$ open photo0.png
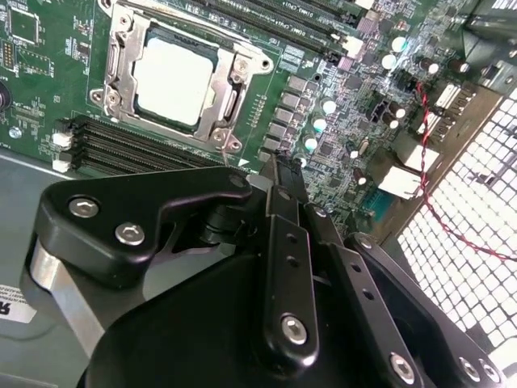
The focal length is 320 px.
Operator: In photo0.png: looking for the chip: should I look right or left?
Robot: left
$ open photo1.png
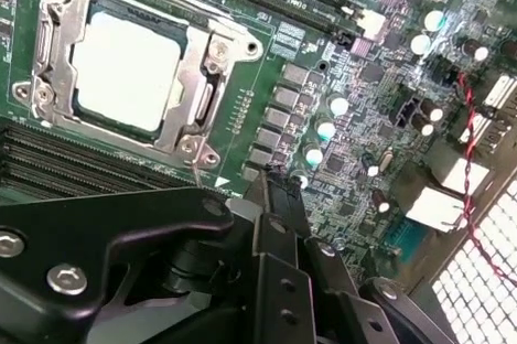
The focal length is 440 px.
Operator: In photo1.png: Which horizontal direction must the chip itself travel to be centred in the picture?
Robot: right
